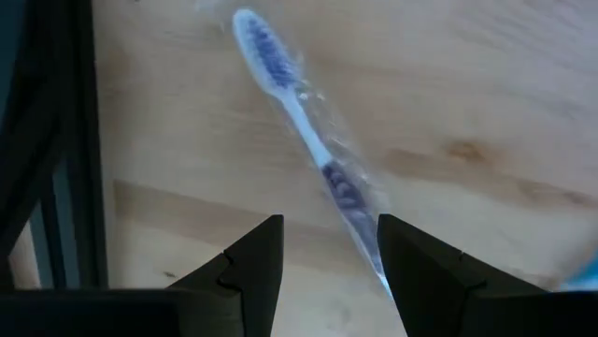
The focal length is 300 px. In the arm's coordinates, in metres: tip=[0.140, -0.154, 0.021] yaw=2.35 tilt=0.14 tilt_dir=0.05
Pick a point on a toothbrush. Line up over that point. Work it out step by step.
Toothbrush: pixel (273, 66)
Where the gripper would land: (330, 182)
Gap right in the picture: about -0.024 m
Gap up in the picture: about 0.050 m
Picture right, in the arm's axes = (cos(yaw), sin(yaw)) = (cos(2.35), sin(2.35)) = (-0.703, 0.711)
Picture up, in the arm's axes = (-sin(yaw), cos(yaw)) = (-0.711, -0.703)
Move = gap right * picture right + gap up * picture up = -0.024 * (-0.703, 0.711) + 0.050 * (-0.711, -0.703) = (-0.019, -0.052) m
New position = tip + move = (0.140, -0.154) + (-0.019, -0.052) = (0.121, -0.206) m
Distance to move = sqrt((-0.019)^2 + (-0.052)^2) = 0.055 m
Already lined up (within 0.02 m)? 0.055 >= 0.02, so no
